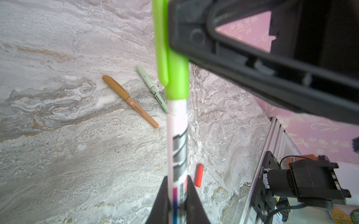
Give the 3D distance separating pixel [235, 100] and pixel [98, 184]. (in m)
about 0.448 m

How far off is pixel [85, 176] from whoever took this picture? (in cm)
about 18.1 cm

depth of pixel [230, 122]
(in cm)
about 39.8 cm

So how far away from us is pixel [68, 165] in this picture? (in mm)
about 176 mm

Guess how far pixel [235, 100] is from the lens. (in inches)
about 18.1 in

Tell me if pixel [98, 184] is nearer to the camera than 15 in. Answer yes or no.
yes

